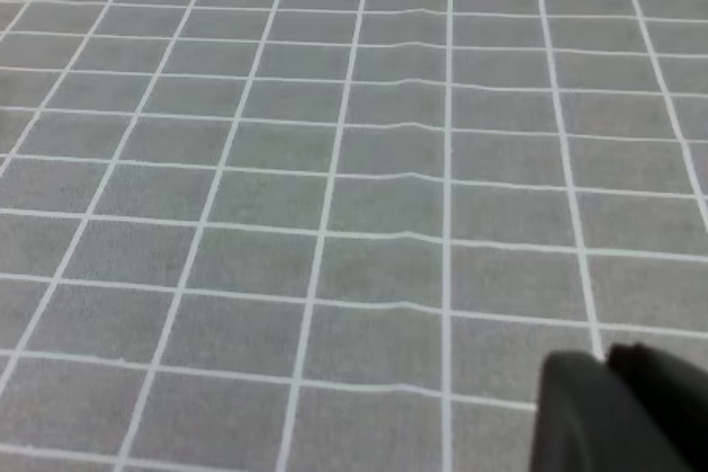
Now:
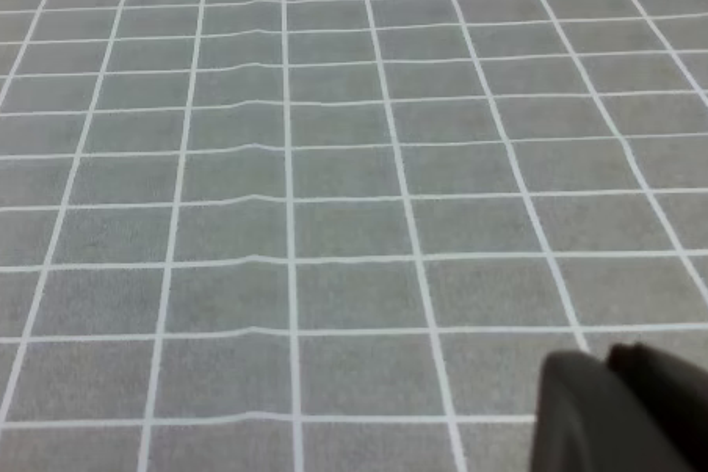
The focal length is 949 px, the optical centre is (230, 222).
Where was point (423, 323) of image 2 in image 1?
[583, 317]
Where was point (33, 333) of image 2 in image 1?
[188, 285]
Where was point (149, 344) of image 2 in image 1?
[300, 307]
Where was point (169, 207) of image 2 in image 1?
[325, 177]
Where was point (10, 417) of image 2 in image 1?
[164, 361]
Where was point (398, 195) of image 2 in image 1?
[563, 186]
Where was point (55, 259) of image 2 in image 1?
[211, 217]
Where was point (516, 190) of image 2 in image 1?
[690, 192]
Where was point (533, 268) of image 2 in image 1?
[704, 273]
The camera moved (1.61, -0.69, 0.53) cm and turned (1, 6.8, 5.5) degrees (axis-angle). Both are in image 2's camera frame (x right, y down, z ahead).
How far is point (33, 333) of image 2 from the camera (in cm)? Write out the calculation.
In image 1: (188, 285)
Lens distortion: small
With the camera's turn undone = (188, 285) rotated by (-1, -6.8, -5.5) degrees = (81, 312)
Parallax in x = 81 - 33 = 48 px
Pixels from centre = 81 - 230 = -149 px
Depth = (focal length * move right - pixels from centre * move ahead) / parallax = (949 * 1.61 - (-149) * 0.53) / 48 = (1527.89 - (-78.97)) / 48 = 1606.86 / 48 = 33.5 cm
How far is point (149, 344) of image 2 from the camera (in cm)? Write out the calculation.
In image 1: (300, 307)
Lens distortion: small
With the camera's turn undone = (300, 307) rotated by (-1, -6.8, -5.5) degrees = (196, 322)
Parallax in x = 196 - 149 = 47 px
Pixels from centre = 196 - 230 = -34 px
Depth = (focal length * move right - pixels from centre * move ahead) / parallax = (949 * 1.61 - (-34) * 0.53) / 47 = (1527.89 - (-18.02)) / 47 = 1545.91 / 47 = 32.9 cm
